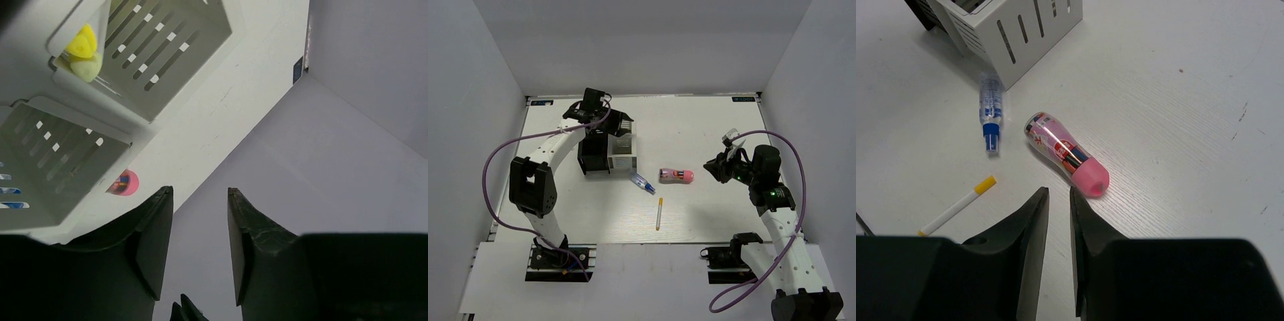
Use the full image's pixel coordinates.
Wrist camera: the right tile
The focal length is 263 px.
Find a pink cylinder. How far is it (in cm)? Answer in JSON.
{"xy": [1066, 153], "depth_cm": 33.2}
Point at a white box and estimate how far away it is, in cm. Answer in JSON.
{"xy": [1017, 27], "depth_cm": 34.6}
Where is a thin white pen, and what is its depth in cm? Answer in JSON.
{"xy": [957, 206], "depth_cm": 36.0}
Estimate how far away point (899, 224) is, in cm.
36.1
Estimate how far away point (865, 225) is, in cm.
36.5
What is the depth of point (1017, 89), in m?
0.417
